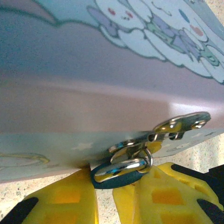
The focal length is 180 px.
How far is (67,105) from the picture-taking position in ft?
0.12

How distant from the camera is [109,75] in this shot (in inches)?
1.46

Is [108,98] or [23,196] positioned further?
[23,196]

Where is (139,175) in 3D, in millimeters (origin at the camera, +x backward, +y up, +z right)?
(-75, -26, 12)

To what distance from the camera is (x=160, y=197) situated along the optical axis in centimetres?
7.0

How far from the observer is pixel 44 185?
0.510 ft

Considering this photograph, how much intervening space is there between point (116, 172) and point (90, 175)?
17 millimetres

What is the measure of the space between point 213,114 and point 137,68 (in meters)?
0.04

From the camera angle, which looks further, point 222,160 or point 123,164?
point 222,160

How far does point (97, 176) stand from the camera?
0.07 m

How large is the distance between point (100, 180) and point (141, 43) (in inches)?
2.06

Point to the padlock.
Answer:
(120, 169)

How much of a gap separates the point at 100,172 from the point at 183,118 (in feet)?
0.12

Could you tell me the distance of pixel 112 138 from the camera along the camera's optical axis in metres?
0.06

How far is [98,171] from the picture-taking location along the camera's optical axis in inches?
2.85

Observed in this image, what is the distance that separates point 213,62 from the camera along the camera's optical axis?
70mm

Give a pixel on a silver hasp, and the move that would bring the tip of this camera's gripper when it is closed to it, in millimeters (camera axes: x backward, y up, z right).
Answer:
(181, 125), offset (35, 30, 20)

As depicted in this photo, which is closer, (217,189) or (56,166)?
(56,166)

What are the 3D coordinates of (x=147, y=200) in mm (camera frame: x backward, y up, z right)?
(-62, -30, 12)
